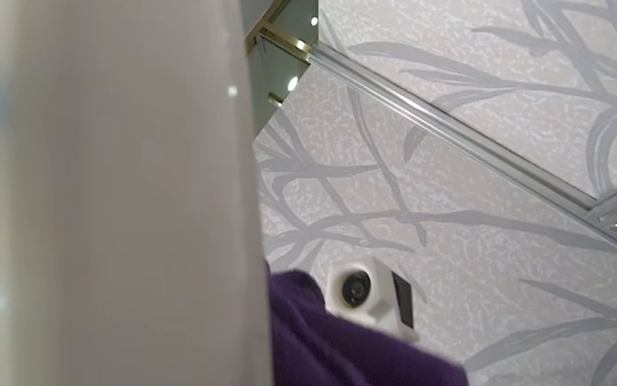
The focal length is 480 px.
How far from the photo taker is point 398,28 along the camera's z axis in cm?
78.3

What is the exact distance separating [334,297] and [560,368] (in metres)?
0.661

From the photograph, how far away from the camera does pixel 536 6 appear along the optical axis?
613 millimetres

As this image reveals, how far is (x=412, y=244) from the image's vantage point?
2.829 feet

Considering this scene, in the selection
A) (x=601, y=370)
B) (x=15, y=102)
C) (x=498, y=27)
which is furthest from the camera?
(x=601, y=370)

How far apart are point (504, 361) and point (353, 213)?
1.044 ft

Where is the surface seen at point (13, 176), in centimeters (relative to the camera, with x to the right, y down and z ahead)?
(-4.7, -0.2, 7.0)

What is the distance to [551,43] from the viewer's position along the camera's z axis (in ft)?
2.115

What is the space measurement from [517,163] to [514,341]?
272mm

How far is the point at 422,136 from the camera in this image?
3.009ft

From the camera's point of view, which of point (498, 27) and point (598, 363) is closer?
point (498, 27)

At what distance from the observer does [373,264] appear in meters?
0.273

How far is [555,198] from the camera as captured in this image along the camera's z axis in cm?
85.1

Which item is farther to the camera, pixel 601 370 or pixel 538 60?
pixel 601 370

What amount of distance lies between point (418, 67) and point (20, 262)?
0.821 m

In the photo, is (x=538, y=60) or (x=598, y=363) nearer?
(x=538, y=60)

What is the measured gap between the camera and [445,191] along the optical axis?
88.7 cm

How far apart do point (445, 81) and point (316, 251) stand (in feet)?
1.127

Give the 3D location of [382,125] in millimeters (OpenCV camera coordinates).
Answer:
(131, -120, 928)

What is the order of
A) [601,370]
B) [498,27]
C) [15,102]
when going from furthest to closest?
1. [601,370]
2. [498,27]
3. [15,102]

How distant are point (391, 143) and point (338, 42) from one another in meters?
0.203

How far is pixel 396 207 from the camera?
0.884m

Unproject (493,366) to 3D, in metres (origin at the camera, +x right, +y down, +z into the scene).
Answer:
(0.281, 0.253, 0.804)
